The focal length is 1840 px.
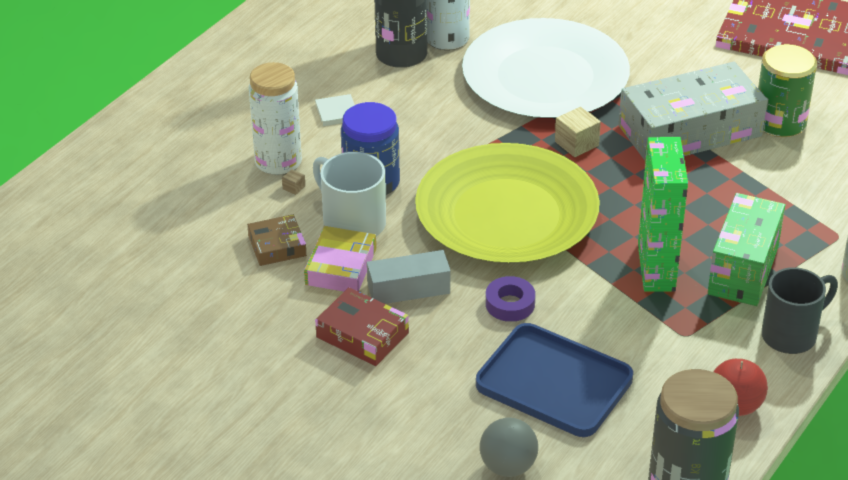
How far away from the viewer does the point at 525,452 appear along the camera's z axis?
2053 millimetres

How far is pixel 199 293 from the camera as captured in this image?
2323 mm

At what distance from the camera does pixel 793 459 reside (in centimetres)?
306.6

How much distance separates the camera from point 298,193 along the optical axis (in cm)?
246.9

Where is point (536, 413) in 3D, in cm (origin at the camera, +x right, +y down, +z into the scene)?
(13.2, 20.3, 215.4)

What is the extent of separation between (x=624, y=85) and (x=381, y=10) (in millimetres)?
362

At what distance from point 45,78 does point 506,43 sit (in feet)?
4.876

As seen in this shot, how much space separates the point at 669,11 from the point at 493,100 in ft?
1.201

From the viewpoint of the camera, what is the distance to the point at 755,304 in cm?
229.6

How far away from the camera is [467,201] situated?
2446 mm

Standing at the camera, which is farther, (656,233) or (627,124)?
(627,124)

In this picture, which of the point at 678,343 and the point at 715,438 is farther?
the point at 678,343

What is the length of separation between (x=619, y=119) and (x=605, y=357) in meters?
0.468

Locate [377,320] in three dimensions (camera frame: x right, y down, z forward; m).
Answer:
(-0.056, 0.098, 2.239)

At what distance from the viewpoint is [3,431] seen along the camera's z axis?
2149mm

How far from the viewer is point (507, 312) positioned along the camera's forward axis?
2.272m

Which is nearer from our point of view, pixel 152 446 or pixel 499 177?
pixel 152 446
